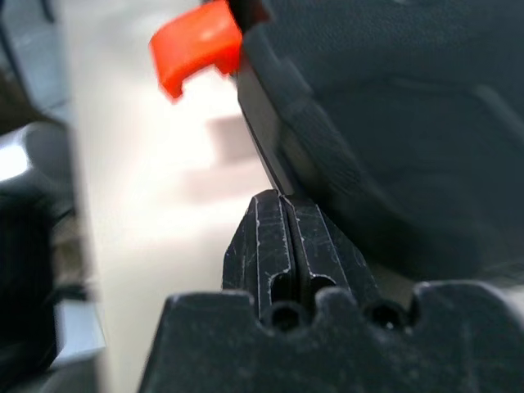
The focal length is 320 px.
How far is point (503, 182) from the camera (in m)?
0.094
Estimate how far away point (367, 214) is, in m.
0.085
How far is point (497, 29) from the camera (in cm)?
11.8
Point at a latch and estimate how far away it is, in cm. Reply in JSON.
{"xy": [198, 42], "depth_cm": 12.1}
